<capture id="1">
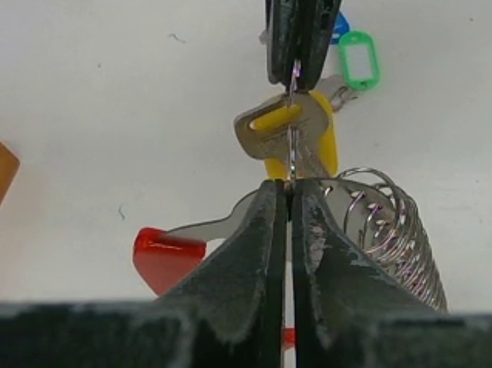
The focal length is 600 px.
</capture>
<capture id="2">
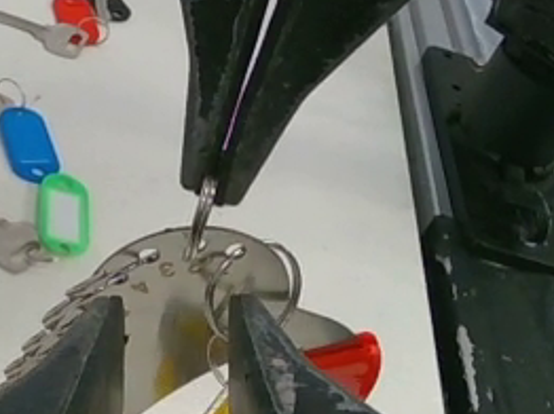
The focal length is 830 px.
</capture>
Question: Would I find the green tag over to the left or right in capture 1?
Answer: right

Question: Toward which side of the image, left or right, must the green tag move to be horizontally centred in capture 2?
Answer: right

